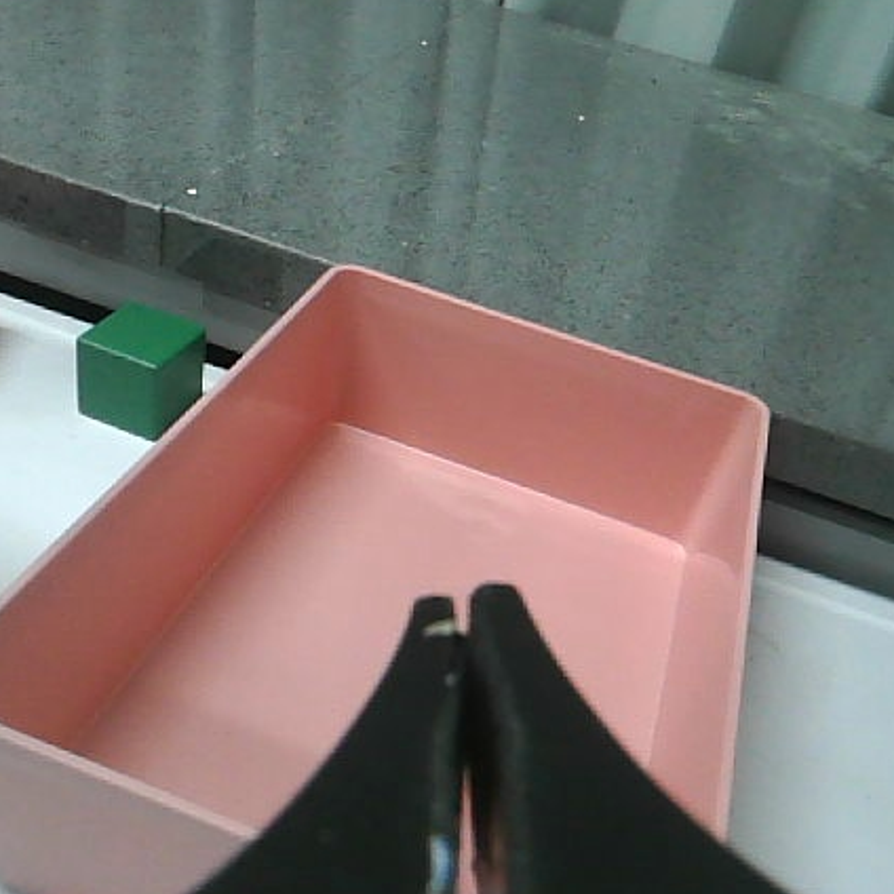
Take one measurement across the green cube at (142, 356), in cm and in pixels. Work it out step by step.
Real size: about 6.6 cm
Opposite edges: (121, 426), (156, 311)
Size in the image = sqrt((156 - 121)^2 + (426 - 311)^2) = 120 px
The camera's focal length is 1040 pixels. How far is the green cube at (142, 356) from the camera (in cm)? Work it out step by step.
Distance = focal length * real size / size in the image = 1040 * 6.6 / 120 = 57.2 cm
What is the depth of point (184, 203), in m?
0.593
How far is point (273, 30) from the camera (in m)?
0.888
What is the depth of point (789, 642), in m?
0.534
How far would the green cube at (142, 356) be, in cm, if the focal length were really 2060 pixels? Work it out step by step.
Distance = focal length * real size / size in the image = 2060 * 6.6 / 120 = 113.3 cm
